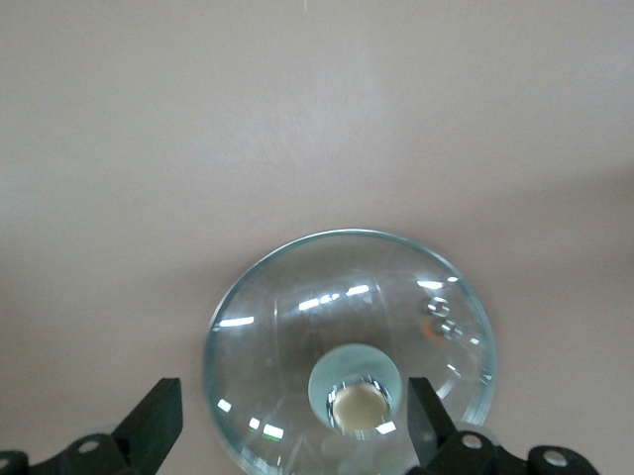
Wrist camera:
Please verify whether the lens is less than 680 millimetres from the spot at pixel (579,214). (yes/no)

Yes.

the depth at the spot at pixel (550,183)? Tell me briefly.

Around 309 millimetres.

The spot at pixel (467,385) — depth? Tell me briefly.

Approximately 333 millimetres.

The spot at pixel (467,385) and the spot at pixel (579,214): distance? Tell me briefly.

That's roughly 172 millimetres.

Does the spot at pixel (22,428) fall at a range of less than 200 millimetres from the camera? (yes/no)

No.

